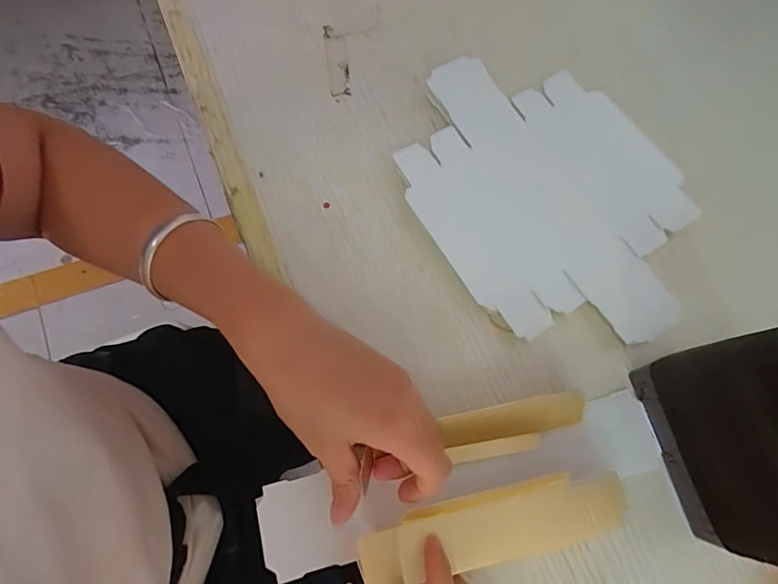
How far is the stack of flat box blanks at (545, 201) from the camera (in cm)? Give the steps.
Opposite edges: (405, 199), (691, 201)
True span ~ 20.9 cm
Span in the image = sqrt((691 - 405)**2 + (201 - 199)**2) = 286 px
Focal length ~ 470 px
Depth = focal length * true span / span in the image = 470 * 20.9 / 286 = 34.3 cm
